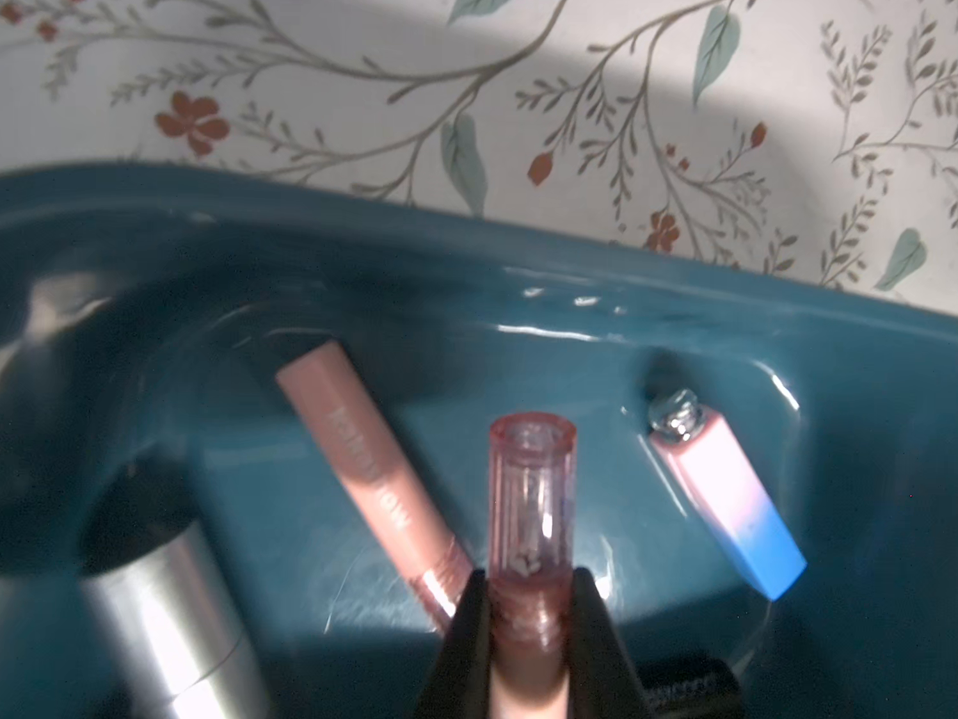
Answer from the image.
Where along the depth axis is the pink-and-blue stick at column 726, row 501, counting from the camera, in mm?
136mm

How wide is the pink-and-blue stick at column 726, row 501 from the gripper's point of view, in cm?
2.1cm

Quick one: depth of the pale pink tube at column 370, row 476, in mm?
112mm

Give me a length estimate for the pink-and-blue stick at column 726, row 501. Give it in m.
0.077m

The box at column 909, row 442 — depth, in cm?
12.7cm

